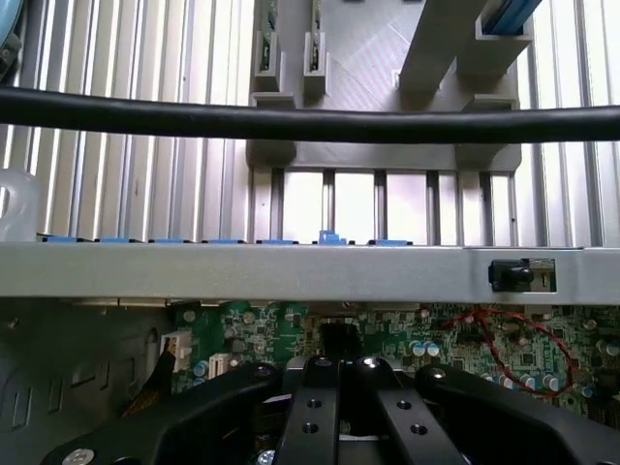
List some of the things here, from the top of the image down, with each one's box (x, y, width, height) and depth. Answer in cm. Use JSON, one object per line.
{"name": "translucent white plastic part", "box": [0, 169, 40, 73], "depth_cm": 14.7}
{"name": "green circuit board", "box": [175, 302, 445, 113], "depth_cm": 25.5}
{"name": "red wire", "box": [445, 308, 129, 89], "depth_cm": 25.2}

